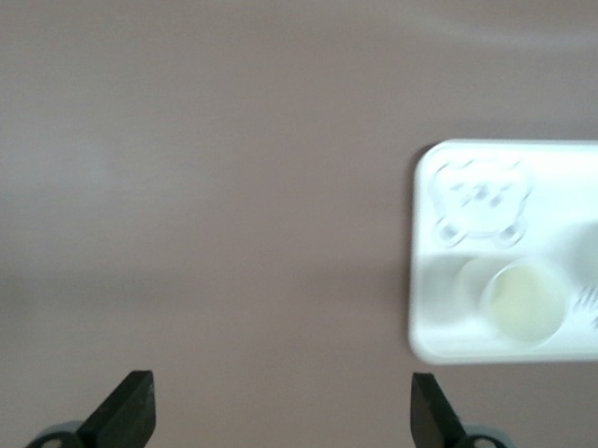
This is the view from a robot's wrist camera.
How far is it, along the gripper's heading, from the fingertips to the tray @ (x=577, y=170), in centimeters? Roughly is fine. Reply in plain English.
Counting only the direction the gripper points, the tray @ (x=577, y=170) is ahead of the jaw tips by 28 centimetres.
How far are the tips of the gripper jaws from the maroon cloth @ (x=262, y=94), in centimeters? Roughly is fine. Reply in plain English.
I don't see the maroon cloth anywhere in the frame.
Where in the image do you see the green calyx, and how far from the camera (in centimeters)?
I can't tell, because I don't see any green calyx.
